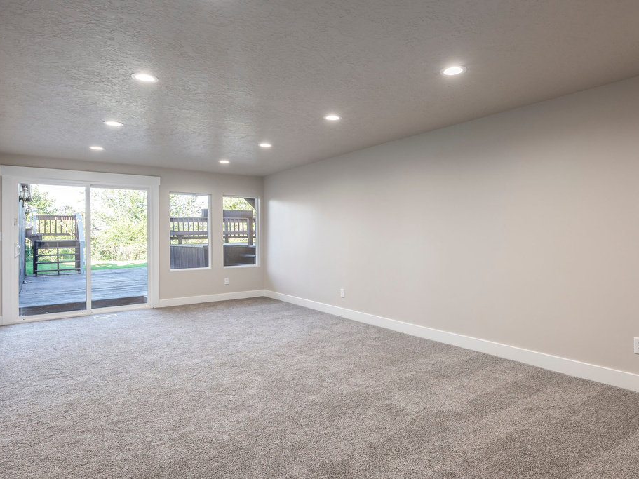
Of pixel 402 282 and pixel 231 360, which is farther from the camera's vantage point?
pixel 402 282

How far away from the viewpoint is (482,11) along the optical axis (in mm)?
2065

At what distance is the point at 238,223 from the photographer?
7.58m

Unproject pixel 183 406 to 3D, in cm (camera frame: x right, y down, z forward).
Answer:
(-96, 118, 284)

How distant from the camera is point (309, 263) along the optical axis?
21.2 feet

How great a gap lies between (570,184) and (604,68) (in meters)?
0.93

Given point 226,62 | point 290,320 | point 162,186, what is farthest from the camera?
point 162,186

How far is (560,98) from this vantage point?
3.37 metres

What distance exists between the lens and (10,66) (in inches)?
107

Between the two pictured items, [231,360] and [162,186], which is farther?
[162,186]

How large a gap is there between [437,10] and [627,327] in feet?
8.91

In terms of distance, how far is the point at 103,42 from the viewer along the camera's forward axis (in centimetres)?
239

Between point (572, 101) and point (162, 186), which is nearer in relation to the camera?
point (572, 101)

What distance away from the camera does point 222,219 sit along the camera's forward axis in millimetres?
7365

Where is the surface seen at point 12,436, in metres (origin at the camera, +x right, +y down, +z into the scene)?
(-1.84, 1.18, 2.45)

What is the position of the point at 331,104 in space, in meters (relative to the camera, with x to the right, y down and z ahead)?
(0.11, -1.20, 3.56)

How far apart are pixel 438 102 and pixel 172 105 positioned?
2.35 m

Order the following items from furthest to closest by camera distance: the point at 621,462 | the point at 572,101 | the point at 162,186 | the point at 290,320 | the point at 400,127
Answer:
the point at 162,186, the point at 290,320, the point at 400,127, the point at 572,101, the point at 621,462

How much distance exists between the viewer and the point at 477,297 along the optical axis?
159 inches

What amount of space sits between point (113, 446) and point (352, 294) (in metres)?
3.74

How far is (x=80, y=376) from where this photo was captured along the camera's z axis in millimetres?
3484

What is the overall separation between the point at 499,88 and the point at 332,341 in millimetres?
2984

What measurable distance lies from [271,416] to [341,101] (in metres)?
2.55
